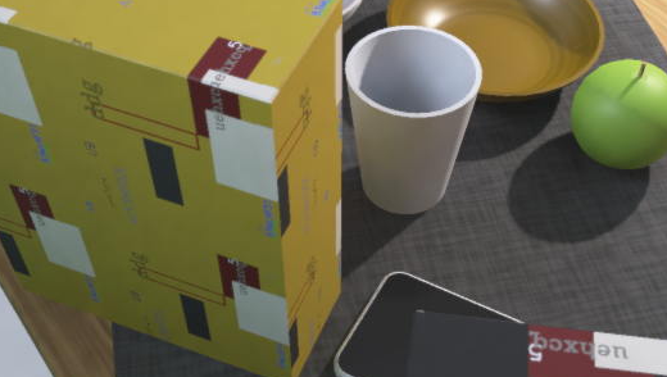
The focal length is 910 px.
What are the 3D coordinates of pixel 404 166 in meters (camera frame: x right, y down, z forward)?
(0.038, -0.012, 0.486)

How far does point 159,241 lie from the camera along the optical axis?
40.0 centimetres

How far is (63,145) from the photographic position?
37.5 centimetres

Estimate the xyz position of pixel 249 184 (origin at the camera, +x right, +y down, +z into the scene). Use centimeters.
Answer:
(-3.1, -0.2, 34.4)

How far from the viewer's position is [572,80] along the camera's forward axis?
553mm

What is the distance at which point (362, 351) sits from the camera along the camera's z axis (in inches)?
17.92

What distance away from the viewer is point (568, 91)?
1.947 feet

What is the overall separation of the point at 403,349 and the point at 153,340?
0.128m

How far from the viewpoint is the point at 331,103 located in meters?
0.372

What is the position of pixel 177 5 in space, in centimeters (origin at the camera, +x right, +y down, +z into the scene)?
(-5.6, -6.6, 34.0)

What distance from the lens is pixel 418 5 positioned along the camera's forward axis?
0.623 m

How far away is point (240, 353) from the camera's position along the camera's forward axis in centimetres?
44.6

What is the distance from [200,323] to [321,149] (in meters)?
0.118

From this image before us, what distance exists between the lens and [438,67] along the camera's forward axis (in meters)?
0.507

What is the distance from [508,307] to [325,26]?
0.700ft
